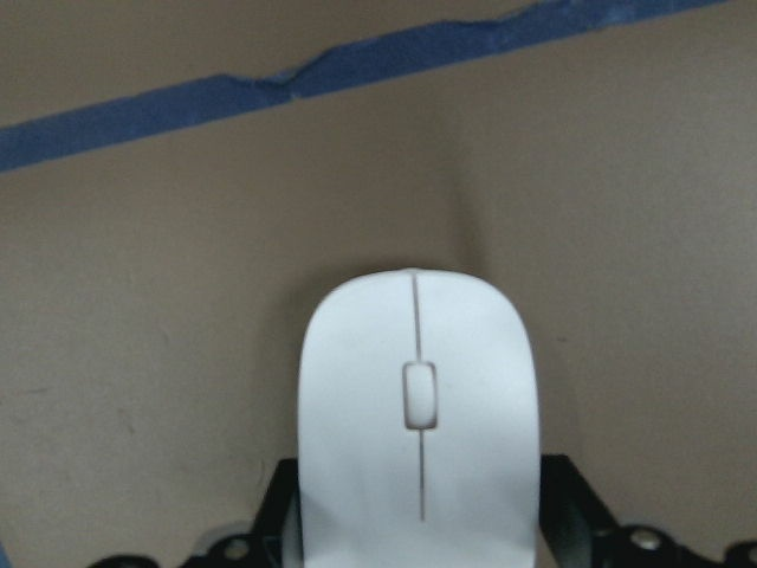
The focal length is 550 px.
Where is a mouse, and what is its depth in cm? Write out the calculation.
Position in the image: (419, 454)
Edges: (298, 418), (537, 418)
Apparent size = 537 − 298 = 239 px
Real size ≈ 5.7 cm
Distance = focal length × real size ÷ apparent size = 550 × 5.7 ÷ 239 = 13.1 cm
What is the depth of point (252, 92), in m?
0.129
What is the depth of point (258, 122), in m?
0.131
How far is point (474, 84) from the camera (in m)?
0.132
